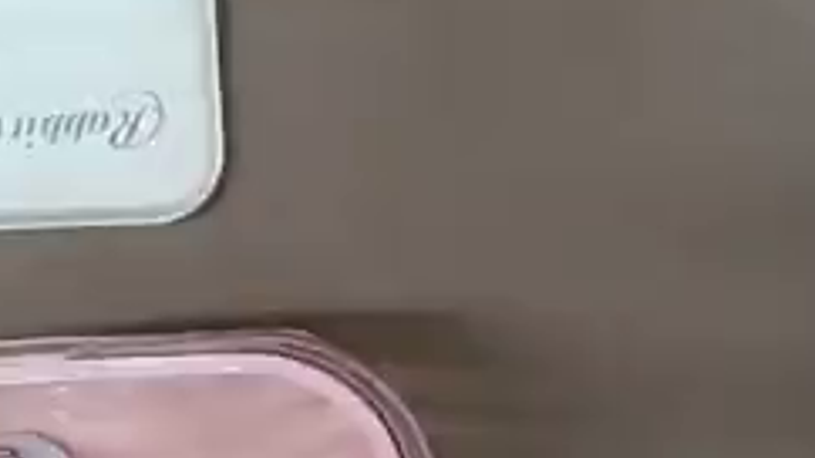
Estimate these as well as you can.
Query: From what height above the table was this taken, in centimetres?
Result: It's 62.3 cm up.
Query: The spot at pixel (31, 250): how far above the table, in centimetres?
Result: It's 0.0 cm up.
